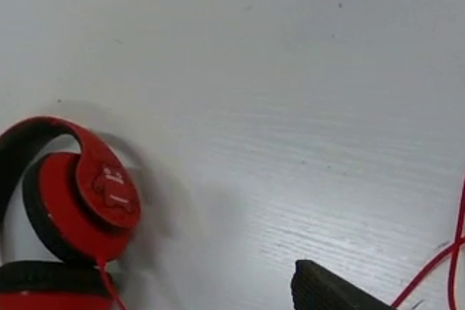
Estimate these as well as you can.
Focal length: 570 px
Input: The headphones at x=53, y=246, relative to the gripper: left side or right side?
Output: left
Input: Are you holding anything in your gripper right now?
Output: Nothing that can be seen
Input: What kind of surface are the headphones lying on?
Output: A plain white or pale grey surface
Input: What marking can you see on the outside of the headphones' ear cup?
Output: There is a dark outlined design with some small pale lettering on the red ear cup.
